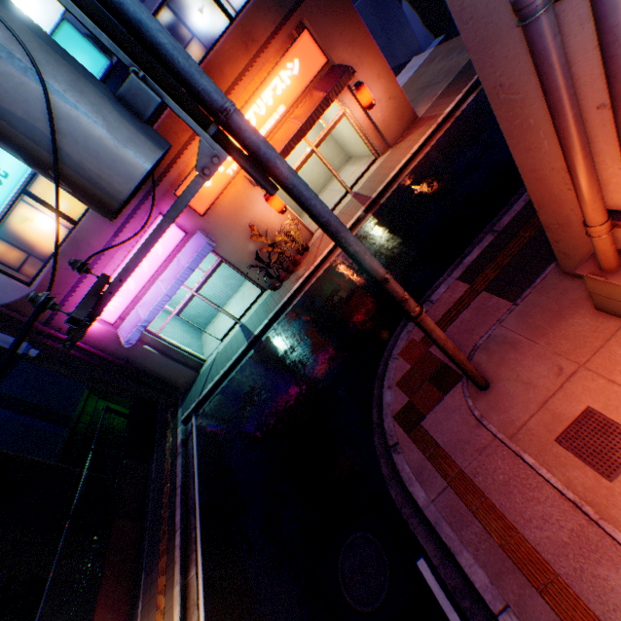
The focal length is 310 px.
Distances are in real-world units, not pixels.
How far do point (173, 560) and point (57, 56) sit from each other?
10735 millimetres

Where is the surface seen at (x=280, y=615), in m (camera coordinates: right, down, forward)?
(-0.56, 5.69, 5.81)

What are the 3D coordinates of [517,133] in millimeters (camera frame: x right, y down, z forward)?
(2492, -2130, 3757)

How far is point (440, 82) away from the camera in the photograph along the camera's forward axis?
524 inches

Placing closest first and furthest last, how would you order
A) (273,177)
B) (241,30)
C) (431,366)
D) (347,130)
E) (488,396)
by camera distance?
1. (273,177)
2. (488,396)
3. (431,366)
4. (241,30)
5. (347,130)

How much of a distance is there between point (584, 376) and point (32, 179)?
14.3 m

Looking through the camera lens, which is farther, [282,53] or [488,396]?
[282,53]

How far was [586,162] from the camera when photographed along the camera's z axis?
308 centimetres

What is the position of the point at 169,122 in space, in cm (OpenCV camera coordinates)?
(-455, -609, 1007)

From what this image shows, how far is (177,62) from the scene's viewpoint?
7.36ft

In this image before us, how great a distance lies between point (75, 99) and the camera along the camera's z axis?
1960 millimetres

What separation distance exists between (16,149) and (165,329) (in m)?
13.3

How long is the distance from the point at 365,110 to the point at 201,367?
12613mm

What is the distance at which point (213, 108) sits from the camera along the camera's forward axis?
2.44m

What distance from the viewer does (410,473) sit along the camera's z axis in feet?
17.7

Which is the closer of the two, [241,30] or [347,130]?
[241,30]

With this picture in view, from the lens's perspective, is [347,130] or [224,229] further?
[347,130]

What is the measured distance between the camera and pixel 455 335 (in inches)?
246

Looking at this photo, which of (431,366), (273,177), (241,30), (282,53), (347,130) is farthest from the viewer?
(347,130)

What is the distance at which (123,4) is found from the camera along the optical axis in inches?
80.2

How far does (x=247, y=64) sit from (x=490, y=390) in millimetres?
11764

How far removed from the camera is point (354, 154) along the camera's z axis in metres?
15.0

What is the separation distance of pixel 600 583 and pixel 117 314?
13.8m
